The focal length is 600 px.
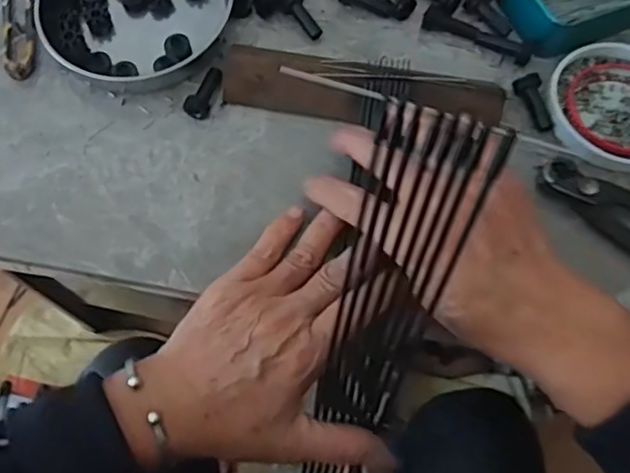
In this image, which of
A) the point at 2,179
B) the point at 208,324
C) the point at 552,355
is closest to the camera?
the point at 552,355

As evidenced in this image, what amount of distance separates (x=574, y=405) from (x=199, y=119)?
10.56 inches

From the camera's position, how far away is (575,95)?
1.409 feet

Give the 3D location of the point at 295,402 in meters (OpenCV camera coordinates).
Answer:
(-0.013, 0.085, 0.329)

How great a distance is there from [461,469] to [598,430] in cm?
28.7

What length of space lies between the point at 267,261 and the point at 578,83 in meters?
0.25

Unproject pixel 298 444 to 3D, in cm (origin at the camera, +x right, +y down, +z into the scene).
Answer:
(-1.2, 10.6, 32.8)

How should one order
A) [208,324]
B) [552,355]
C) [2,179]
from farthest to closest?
[2,179] → [208,324] → [552,355]

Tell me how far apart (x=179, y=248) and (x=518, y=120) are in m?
0.24

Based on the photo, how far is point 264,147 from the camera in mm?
401

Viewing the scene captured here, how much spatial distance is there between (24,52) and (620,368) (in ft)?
1.34

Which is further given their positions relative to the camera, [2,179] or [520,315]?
[2,179]

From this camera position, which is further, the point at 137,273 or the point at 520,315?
the point at 137,273

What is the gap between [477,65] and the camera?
0.44 metres

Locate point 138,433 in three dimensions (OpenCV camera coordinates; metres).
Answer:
(-0.091, 0.098, 0.305)

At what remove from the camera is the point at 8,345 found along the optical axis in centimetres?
110.9

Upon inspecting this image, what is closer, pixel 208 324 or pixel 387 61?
pixel 208 324

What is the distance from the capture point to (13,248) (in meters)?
0.37

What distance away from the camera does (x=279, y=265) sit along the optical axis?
36.0cm

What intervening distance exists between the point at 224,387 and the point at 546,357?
157 mm

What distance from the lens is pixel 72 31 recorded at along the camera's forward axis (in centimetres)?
41.3

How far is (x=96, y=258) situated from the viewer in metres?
0.37

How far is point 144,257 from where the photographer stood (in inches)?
14.54
